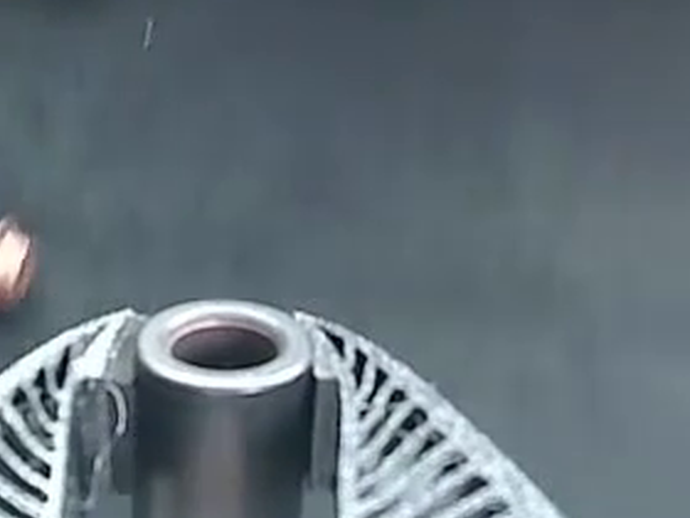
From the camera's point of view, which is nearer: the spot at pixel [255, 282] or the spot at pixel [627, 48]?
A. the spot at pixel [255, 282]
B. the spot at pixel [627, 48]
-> A
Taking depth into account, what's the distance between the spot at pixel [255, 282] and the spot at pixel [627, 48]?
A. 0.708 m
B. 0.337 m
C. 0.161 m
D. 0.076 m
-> C
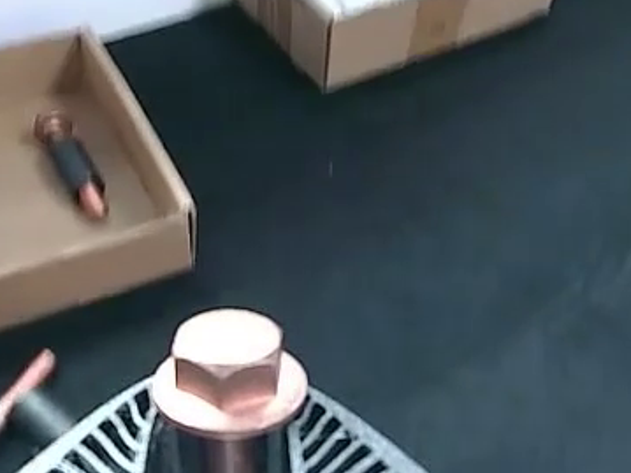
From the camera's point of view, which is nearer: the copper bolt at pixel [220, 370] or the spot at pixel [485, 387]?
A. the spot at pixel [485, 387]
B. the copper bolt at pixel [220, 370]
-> B
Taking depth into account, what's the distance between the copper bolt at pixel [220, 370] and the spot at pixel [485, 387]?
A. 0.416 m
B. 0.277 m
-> B
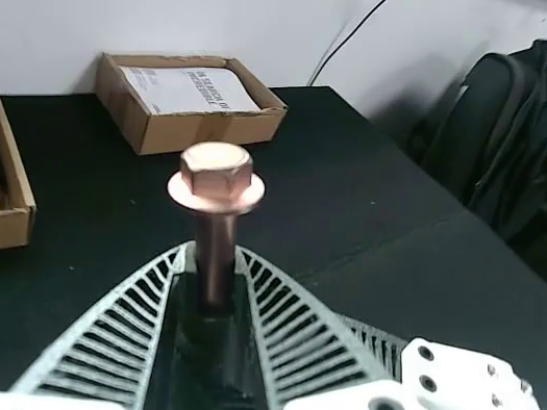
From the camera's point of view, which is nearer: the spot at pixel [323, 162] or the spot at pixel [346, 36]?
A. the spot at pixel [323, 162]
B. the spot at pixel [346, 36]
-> A
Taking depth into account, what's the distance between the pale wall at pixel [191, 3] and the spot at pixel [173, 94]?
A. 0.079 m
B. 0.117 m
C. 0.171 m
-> B
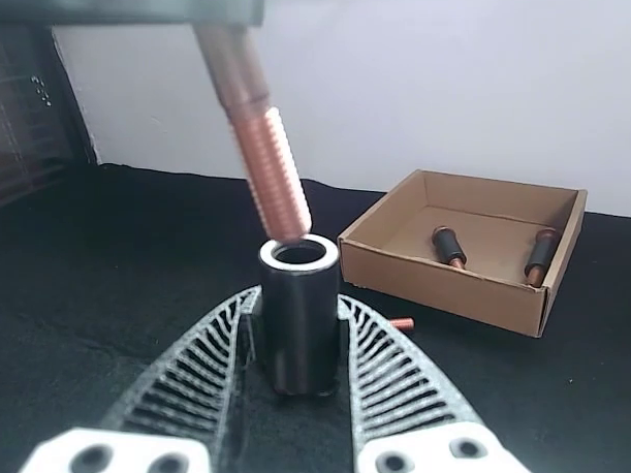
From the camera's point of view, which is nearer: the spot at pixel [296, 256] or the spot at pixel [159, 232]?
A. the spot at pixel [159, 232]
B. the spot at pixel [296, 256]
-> B
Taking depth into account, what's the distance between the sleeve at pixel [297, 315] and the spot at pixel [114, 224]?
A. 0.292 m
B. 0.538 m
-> B
